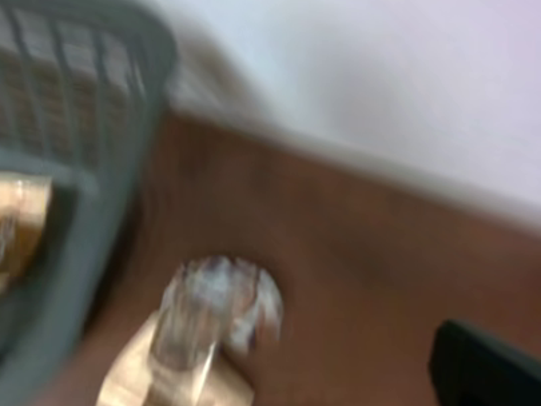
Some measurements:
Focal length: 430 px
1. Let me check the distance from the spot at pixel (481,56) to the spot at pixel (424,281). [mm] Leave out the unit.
273
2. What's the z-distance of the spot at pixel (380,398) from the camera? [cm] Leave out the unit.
50.2
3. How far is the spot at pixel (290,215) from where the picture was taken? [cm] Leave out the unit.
57.4
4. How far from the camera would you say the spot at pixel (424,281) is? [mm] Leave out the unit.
579
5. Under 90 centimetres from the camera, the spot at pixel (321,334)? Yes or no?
Yes.
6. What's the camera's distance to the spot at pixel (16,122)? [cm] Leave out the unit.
43.6
